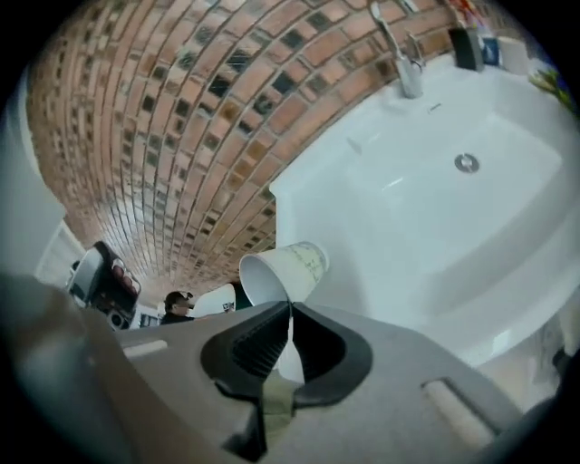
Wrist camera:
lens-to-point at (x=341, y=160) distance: 0.305 metres
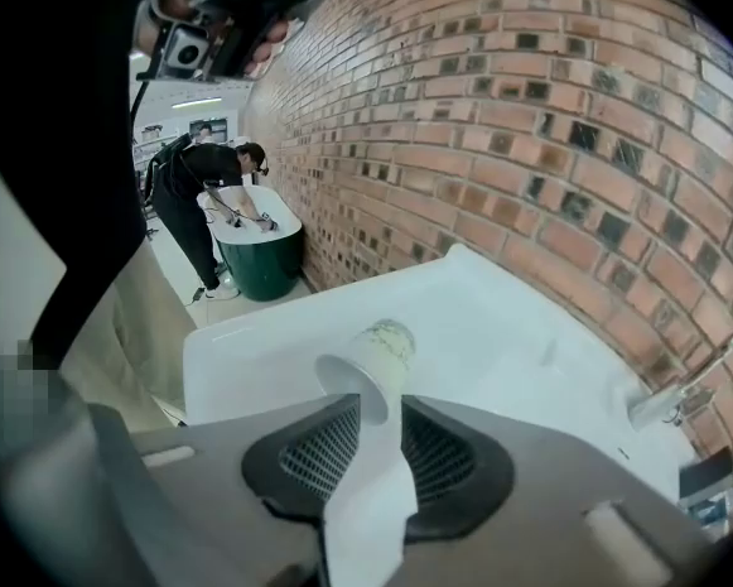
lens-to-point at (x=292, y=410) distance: 0.079 metres
